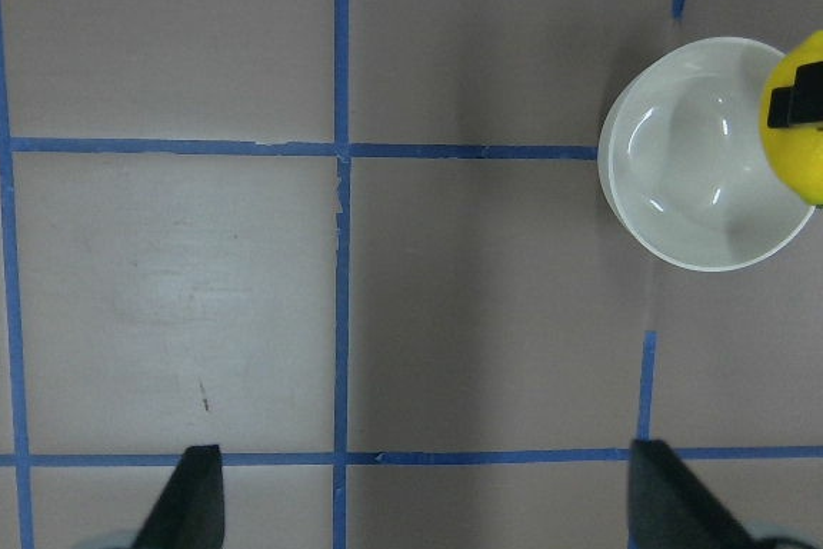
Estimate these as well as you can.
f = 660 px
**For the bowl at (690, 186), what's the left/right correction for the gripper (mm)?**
right: 224 mm

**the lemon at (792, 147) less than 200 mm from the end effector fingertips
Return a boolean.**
false

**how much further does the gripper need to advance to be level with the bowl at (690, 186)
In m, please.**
0.342 m

